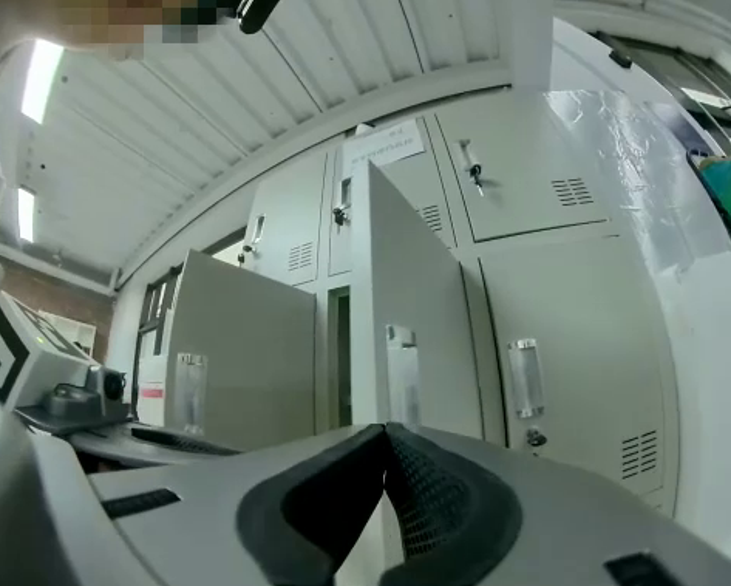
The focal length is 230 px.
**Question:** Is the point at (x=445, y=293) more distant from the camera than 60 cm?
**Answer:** no

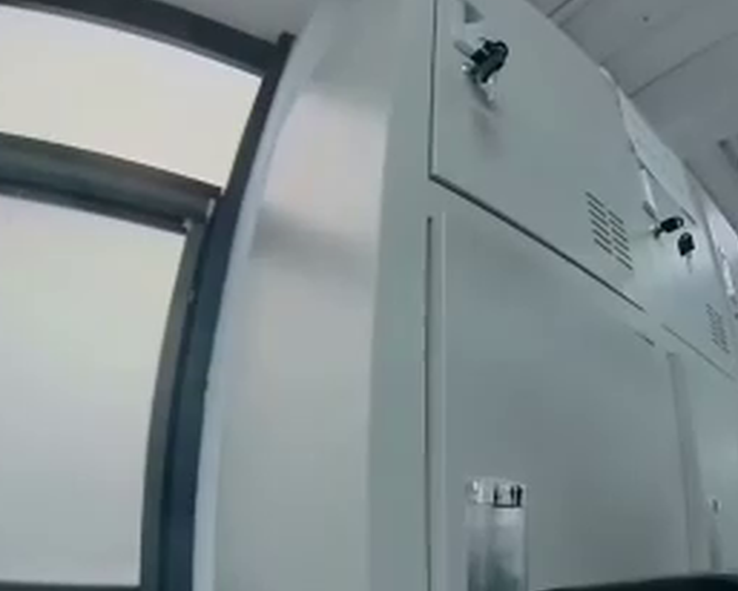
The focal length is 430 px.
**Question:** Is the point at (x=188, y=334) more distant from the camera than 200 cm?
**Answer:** no

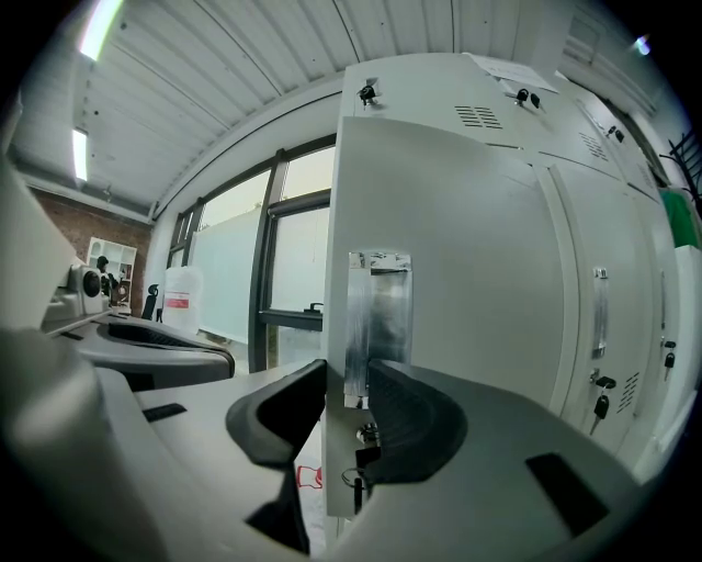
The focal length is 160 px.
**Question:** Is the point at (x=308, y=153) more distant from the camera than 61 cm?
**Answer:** yes

